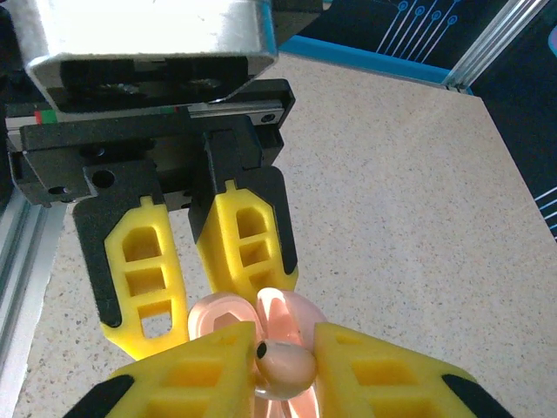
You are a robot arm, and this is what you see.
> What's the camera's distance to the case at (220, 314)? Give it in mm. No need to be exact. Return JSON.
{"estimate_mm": 101}
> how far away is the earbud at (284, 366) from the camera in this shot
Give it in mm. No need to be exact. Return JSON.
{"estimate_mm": 81}
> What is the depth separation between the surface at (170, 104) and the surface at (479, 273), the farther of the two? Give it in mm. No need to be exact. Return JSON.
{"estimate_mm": 377}
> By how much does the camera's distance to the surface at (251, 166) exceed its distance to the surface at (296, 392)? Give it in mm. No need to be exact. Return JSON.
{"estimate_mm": 38}
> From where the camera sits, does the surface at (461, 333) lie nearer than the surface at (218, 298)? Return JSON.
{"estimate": false}
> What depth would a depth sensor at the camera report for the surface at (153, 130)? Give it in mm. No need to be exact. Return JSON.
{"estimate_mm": 108}
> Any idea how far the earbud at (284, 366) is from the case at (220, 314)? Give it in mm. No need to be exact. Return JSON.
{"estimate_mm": 28}
